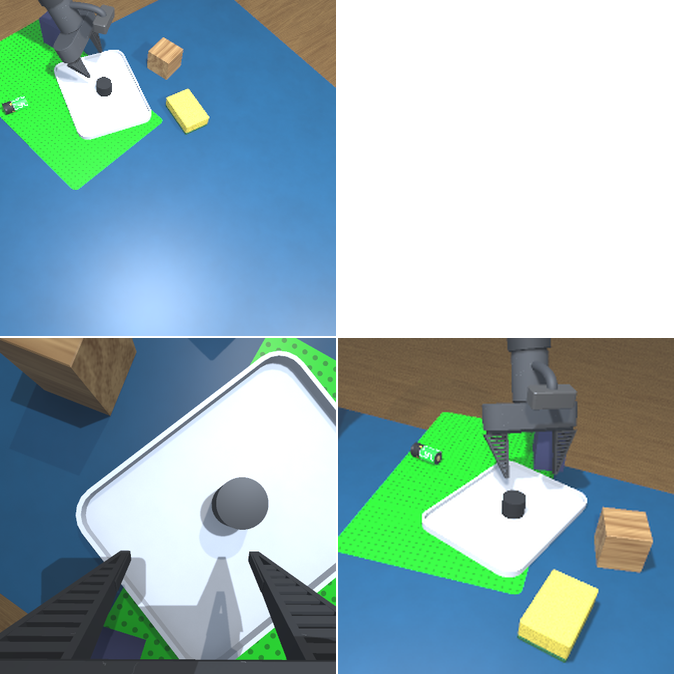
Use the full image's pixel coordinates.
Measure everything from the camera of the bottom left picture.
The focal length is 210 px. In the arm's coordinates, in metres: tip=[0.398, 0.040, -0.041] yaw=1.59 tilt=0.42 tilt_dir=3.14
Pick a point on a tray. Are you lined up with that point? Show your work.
Tray: at (209, 557)
Spot straight below the gripper: (189, 545)
Gap right in the picture ≈ 0.016 m
Gap up in the picture ≈ -0.010 m
Picture right, in the arm's axes = (cos(yaw), sin(yaw)) = (cos(1.59), sin(1.59)) = (-0.019, 1.000)
Picture up, in the arm's axes = (-sin(yaw), cos(yaw)) = (-1.000, -0.019)
Move = gap right × picture right + gap up × picture up = 0.016 × (-0.019, 1.000) + (-0.010) × (-1.000, -0.019) = (0.010, 0.016) m
New position = tip + move = (0.398, 0.040) + (0.010, 0.016) = (0.408, 0.056) m
Distance to move = √(0.010² + 0.016²) = 0.019 m
Lined up (within 0.02 m)? 0.019 < 0.02, so yes
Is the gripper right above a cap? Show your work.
Cap: at (240, 503)
Spot straight below the gripper: (189, 545)
Gap right in the picture ≈ 0.034 m
Gap up in the picture ≈ 0.032 m
Picture right, in the arm's axes = (cos(yaw), sin(yaw)) = (cos(1.59), sin(1.59)) = (-0.019, 1.000)
Picture up, in the arm's axes = (-sin(yaw), cos(yaw)) = (-1.000, -0.019)
Move = gap right × picture right + gap up × picture up = 0.034 × (-0.019, 1.000) + 0.032 × (-1.000, -0.019) = (-0.033, 0.033) m
New position = tip + move = (0.398, 0.040) + (-0.033, 0.033) = (0.365, 0.073) m
Distance to move = √((-0.033)² + 0.033²) = 0.047 m
Lined up (within 0.02 m)? 0.047 ≥ 0.02, so no
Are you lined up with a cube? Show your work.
Cube: at (73, 366)
Spot straight below the gripper: (189, 545)
Gap right in the picture ≈ -0.066 m
Gap up in the picture ≈ 0.108 m
Picture right, in the arm's axes = (cos(yaw), sin(yaw)) = (cos(1.59), sin(1.59)) = (-0.019, 1.000)
Picture up, in the arm's axes = (-sin(yaw), cos(yaw)) = (-1.000, -0.019)
Move = gap right × picture right + gap up × picture up = -0.066 × (-0.019, 1.000) + 0.108 × (-1.000, -0.019) = (-0.107, -0.068) m
New position = tip + move = (0.398, 0.040) + (-0.107, -0.068) = (0.291, -0.028) m
Distance to move = √((-0.107)² + (-0.068)²) = 0.127 m
Lined up (within 0.02 m)? 0.127 ≥ 0.02, so no
